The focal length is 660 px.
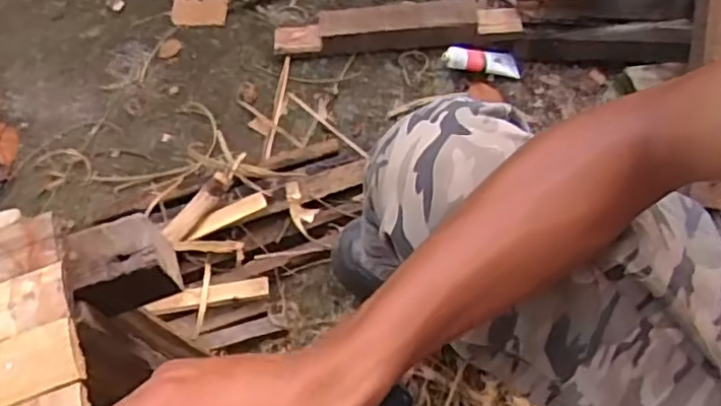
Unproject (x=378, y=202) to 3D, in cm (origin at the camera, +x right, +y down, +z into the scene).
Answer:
(1.2, 0.0, 45.7)

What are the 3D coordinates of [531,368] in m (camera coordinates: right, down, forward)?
(0.137, 0.133, 0.526)

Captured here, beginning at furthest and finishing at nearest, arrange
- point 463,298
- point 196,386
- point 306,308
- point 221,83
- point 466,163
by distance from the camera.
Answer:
point 221,83 > point 306,308 > point 466,163 > point 463,298 > point 196,386

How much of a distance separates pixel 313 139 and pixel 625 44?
557 millimetres

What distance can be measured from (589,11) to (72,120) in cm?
86.7

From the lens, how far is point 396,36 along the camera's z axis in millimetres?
1088

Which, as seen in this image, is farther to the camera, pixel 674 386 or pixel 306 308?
pixel 306 308

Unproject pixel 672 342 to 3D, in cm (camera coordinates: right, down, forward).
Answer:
(21.1, 9.4, 44.3)

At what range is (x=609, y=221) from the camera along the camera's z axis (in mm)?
387

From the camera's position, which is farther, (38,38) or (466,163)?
(38,38)

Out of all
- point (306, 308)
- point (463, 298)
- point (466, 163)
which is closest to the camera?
point (463, 298)

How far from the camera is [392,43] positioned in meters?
1.100

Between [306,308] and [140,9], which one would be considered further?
[140,9]

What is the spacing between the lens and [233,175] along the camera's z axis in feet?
3.077

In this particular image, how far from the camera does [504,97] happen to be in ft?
3.714

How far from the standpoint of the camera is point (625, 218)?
0.394 metres

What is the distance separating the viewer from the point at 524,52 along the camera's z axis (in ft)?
3.702

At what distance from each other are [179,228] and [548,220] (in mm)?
618

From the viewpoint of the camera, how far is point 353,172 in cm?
94.3

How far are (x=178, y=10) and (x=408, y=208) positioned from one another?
0.865m

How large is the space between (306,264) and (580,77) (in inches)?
23.60

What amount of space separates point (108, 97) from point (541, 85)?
73.3 centimetres

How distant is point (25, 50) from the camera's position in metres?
1.093
